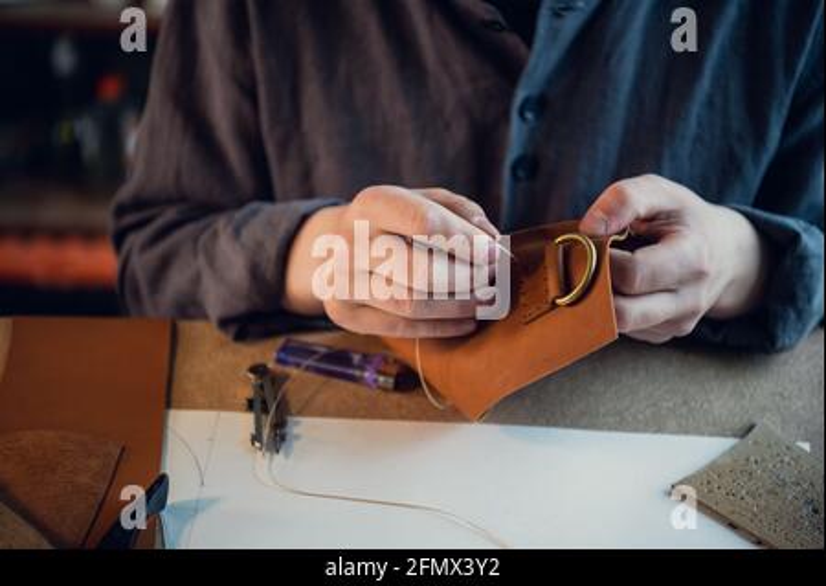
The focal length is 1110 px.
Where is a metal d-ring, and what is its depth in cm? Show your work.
Position in the image: (588, 267)
Endpoints: (575, 302), (580, 234)
Apparent size = sqrt((580 - 575)^2 + (302 - 234)^2) = 68 px
Real size ≈ 3.4 cm
Depth = focal length * real size / apparent size = 1110 * 3.4 / 68 = 55.5 cm
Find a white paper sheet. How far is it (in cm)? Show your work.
Position in the image: (435, 478)
Endpoints: (171, 478), (749, 544)
Apparent size = sqrt((749 - 171)^2 + (544 - 478)^2) = 582 px
Real size ≈ 32.0 cm
Depth = focal length * real size / apparent size = 1110 * 32.0 / 582 = 61.0 cm
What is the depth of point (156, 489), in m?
0.580
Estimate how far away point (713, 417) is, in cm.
66.7
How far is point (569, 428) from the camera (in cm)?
65.6
